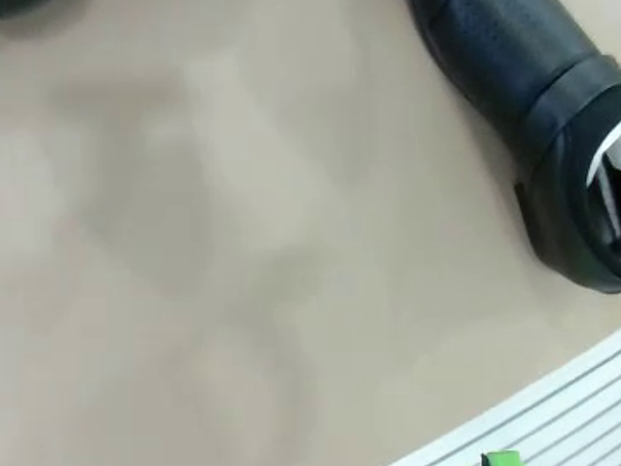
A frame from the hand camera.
The real-world distance between the spot at pixel (374, 59) and the spot at pixel (339, 86) is approximately 27 mm.
The real-world distance between the spot at pixel (282, 459) and the spot at pixel (510, 263) is approximately 199 mm.
The real-world distance between the spot at pixel (532, 337) and the spot at pixel (487, 344) is approximately 37 mm.
